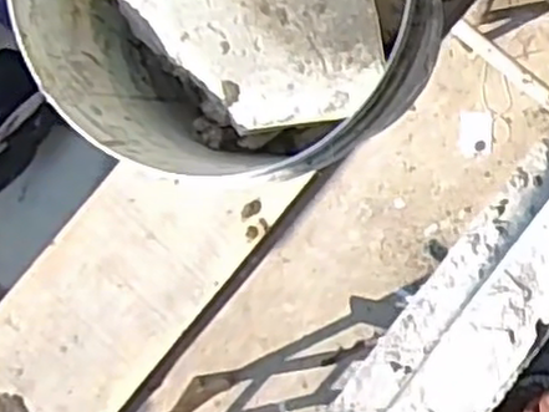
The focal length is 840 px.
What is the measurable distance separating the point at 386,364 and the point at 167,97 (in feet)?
1.382

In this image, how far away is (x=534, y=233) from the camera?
743 mm

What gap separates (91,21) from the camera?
2.300ft

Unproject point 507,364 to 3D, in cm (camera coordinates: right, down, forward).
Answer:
(20.9, 14.2, 75.1)

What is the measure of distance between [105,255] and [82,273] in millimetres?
32

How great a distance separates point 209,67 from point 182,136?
0.288 ft

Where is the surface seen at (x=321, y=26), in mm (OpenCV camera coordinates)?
(36, -135, 629)

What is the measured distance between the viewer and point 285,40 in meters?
0.633

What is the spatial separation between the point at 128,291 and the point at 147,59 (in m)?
0.297

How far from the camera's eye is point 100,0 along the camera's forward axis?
2.347 ft

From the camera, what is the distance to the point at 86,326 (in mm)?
978

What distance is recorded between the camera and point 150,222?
0.943 meters

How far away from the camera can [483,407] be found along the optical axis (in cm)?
75.7

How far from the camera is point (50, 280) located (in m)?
0.957

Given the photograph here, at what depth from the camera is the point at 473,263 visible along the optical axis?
96.0 centimetres

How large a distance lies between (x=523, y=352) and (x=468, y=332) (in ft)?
0.171

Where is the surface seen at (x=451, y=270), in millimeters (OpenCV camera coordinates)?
(206, 75, 972)
